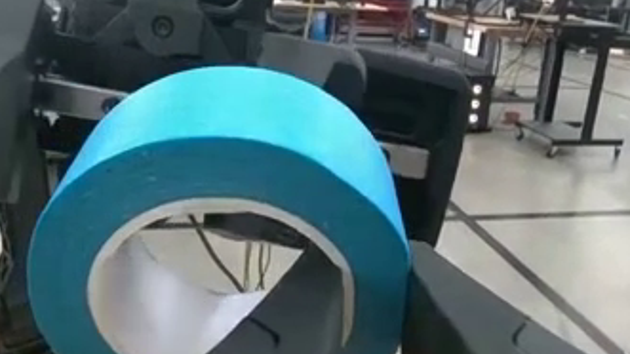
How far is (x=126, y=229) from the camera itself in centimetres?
9.3

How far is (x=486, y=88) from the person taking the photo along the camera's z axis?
515.0 centimetres

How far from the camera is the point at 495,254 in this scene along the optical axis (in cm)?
312.1

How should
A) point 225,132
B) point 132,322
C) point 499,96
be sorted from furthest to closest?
point 499,96, point 132,322, point 225,132

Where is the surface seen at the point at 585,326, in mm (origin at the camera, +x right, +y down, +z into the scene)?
(1104, 610, 2539)

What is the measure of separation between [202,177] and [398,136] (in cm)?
11.2

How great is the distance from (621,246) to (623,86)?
3.56 meters

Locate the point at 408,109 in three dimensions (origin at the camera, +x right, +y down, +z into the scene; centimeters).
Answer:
(2.8, -2.1, 18.8)

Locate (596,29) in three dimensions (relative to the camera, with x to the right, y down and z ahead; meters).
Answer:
(2.057, -1.077, 4.479)

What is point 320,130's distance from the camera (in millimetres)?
96

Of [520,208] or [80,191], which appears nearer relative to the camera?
[80,191]

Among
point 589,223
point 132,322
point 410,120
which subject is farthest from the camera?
point 589,223

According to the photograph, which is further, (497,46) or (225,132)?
(497,46)

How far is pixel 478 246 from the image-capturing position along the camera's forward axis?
10.431 ft

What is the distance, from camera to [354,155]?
0.10m

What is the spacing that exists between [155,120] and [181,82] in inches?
0.52

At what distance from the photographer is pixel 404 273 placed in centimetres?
9.3

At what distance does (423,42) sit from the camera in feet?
20.16

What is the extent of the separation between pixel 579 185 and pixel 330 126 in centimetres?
440.7

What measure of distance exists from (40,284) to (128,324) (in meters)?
0.02

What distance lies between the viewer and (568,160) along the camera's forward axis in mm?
4618

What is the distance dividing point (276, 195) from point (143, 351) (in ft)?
0.14
